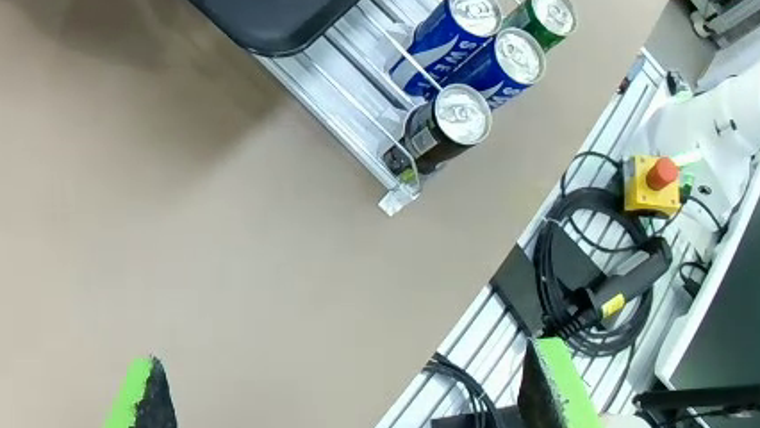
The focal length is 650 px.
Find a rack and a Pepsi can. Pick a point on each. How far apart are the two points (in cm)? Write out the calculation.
Rack: pixel (339, 77), depth: about 61.5 cm
Pepsi can: pixel (462, 24), depth: about 50.8 cm
Difference across the image: about 9.9 cm
Depth difference = 61.5 - 50.8 = 10.7 cm
Total distance = sqrt(difference across the image^2 + depth difference^2) = sqrt(9.9^2 + 10.7^2) = 14.6 cm
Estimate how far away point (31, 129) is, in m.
0.530
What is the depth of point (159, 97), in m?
0.569
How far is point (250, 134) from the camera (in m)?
0.583
